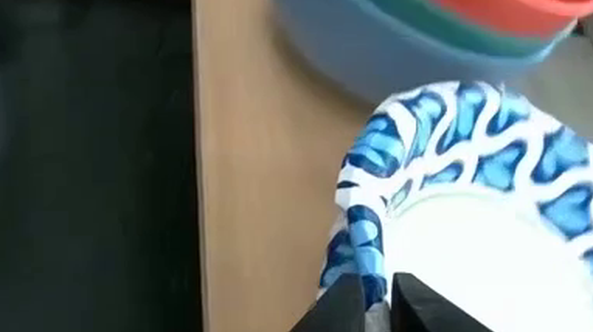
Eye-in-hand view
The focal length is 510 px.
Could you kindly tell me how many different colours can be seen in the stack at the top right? Three colours
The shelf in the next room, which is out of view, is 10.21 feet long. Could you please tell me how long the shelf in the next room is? 10.21 feet
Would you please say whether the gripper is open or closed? Slightly open, with a small gap
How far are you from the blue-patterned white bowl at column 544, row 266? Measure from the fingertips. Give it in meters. 0.118 meters
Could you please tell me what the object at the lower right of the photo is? It is a white bowl with a blue pattern around its rim.
